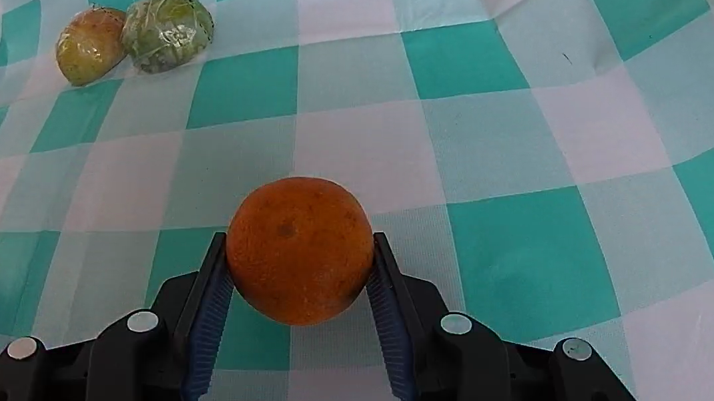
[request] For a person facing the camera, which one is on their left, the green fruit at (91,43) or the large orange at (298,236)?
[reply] The large orange
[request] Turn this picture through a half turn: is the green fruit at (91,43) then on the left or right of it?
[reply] Right
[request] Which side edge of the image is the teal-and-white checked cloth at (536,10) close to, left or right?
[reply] Right
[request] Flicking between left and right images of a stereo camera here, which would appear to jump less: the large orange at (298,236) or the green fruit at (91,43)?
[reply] The green fruit
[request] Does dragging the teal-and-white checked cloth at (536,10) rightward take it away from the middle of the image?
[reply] Yes
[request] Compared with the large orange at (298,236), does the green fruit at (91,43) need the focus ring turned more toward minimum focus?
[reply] No
